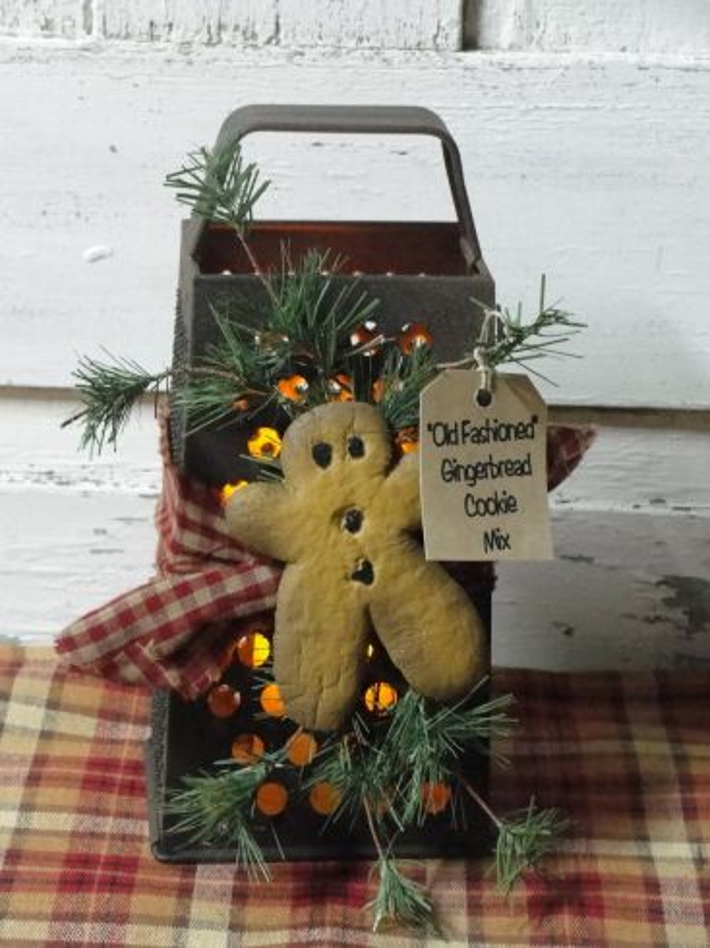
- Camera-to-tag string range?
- ~73.5cm.
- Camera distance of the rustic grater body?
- ~75.9cm.
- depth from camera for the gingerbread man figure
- ~73.7cm.
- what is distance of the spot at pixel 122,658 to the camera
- ~76.9cm.
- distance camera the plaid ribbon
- ~75.5cm.
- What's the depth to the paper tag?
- ~73.5cm.
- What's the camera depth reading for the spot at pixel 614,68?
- ~88.1cm.
